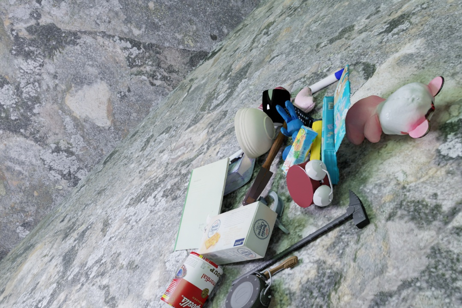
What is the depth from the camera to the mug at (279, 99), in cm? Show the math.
Edge pixels: (276, 88), (276, 126)
Real span across the line of sight ≈ 11.6 cm
Apparent span = 126 − 88 = 38 px
Focal length ≈ 390 px
Distance = focal length × real span / apparent span = 390 × 11.6 / 38 = 119.1 cm
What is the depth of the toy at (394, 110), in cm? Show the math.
Edge pixels: (347, 138), (444, 78)
Real span across the line of sight ≈ 23.5 cm
Apparent span = √((444 − 347)² + (138 − 78)²) = 114 px
Distance = focal length × real span / apparent span = 390 × 23.5 / 114 = 80.4 cm
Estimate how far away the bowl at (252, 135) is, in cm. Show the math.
Edge pixels: (254, 108), (254, 158)
Real span across the line of sight ≈ 14.4 cm
Apparent span = 158 − 108 = 50 px
Distance = focal length × real span / apparent span = 390 × 14.4 / 50 = 112.3 cm
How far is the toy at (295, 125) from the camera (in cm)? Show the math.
Edge pixels: (285, 101), (285, 159)
Real span across the line of sight ≈ 15.3 cm
Apparent span = 159 − 101 = 58 px
Distance = focal length × real span / apparent span = 390 × 15.3 / 58 = 102.9 cm
